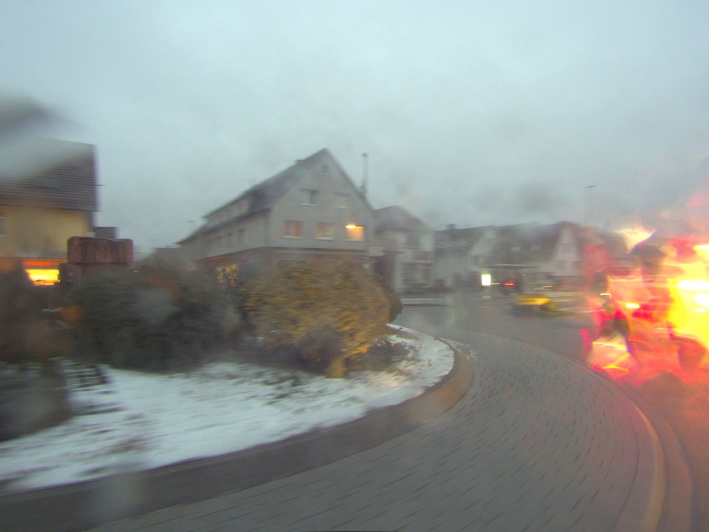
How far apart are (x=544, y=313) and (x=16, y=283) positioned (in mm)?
18748

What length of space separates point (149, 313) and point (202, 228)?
50146mm

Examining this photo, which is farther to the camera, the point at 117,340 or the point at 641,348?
the point at 641,348

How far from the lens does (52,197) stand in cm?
2883

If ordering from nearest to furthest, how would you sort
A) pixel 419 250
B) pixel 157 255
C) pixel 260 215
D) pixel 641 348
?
pixel 157 255, pixel 641 348, pixel 260 215, pixel 419 250

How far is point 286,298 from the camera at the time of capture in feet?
18.8

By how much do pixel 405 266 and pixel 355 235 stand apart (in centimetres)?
722

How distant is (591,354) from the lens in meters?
8.48

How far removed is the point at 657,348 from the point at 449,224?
165ft

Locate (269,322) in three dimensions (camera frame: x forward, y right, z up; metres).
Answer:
(5.91, -1.16, -0.74)

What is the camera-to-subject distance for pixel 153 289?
607 centimetres

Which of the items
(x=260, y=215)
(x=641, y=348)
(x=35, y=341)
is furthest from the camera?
(x=260, y=215)

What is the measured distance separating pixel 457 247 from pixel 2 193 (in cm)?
4339

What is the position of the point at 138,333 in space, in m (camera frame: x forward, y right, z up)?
(5.39, -2.67, -0.80)

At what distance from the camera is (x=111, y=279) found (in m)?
5.87

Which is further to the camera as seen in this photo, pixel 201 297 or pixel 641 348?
pixel 641 348

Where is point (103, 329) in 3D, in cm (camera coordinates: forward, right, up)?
(548, -316, -76)

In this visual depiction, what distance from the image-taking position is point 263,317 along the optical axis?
5.94 meters

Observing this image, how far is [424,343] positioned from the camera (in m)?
8.16

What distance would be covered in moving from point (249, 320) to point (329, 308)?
3.99ft

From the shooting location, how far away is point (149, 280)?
20.2 ft

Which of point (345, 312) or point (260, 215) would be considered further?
point (260, 215)

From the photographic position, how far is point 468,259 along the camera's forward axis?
52.7 metres
